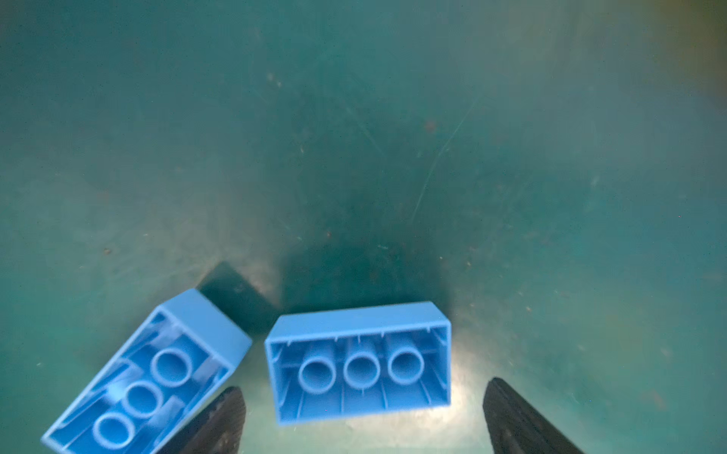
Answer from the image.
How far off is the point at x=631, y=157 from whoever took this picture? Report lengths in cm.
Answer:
~10.7 centimeters
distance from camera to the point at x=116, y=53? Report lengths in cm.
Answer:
~9.0 centimeters
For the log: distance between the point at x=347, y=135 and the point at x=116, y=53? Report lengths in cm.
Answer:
~8.5 centimeters
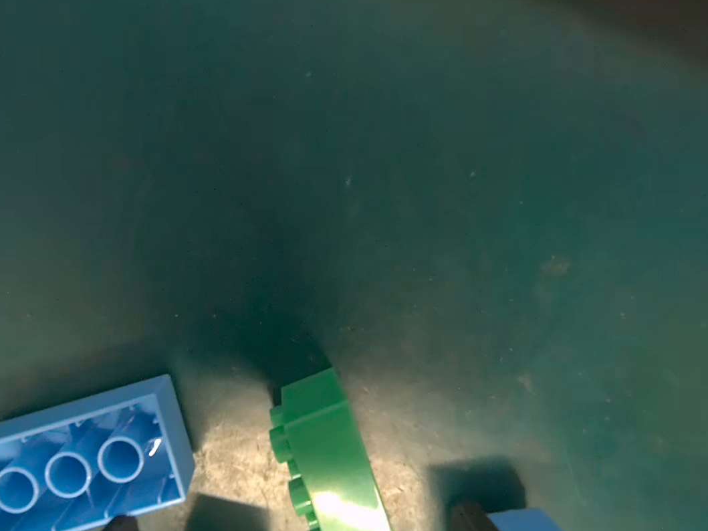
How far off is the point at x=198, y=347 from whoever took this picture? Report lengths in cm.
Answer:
~14.5 centimeters
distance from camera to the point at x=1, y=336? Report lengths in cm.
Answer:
~13.3 centimeters
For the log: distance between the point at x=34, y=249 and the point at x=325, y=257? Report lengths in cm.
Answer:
~9.6 centimeters
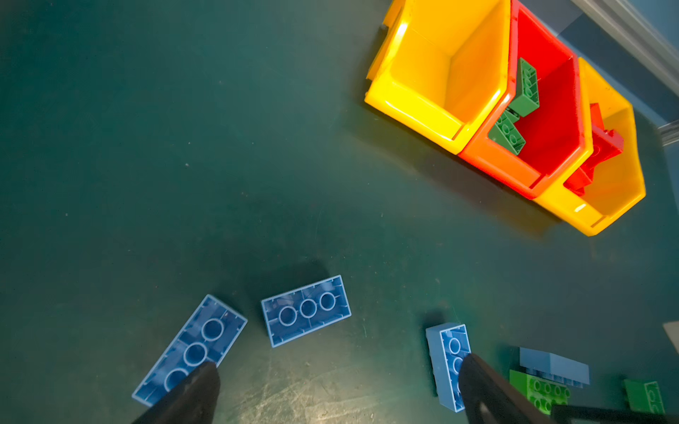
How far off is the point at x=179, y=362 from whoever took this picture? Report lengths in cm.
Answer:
~14.5 centimeters
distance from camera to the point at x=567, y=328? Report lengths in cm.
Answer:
~31.1 centimeters
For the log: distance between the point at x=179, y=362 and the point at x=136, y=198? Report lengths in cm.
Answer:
~11.3 centimeters
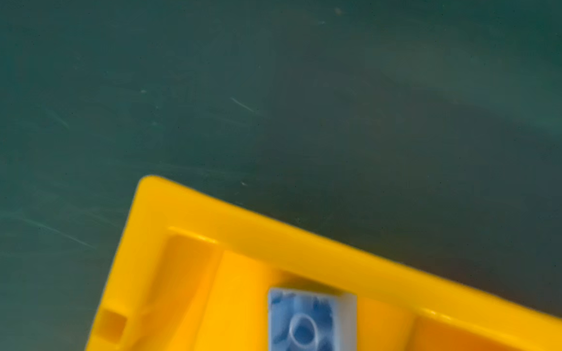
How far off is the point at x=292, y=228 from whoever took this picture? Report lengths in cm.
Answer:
~8.0 centimeters
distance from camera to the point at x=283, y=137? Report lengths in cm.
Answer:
~16.0 centimeters
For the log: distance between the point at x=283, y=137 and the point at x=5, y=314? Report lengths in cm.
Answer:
~15.2 centimeters
